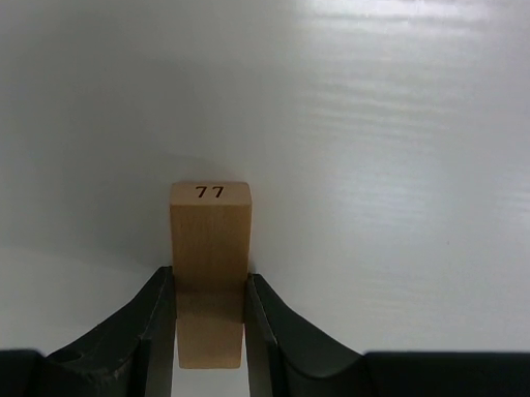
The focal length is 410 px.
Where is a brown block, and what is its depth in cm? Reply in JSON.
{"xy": [210, 211], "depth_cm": 11.6}
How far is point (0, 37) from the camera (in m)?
0.109
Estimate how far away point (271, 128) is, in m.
0.119
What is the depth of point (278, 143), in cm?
12.2
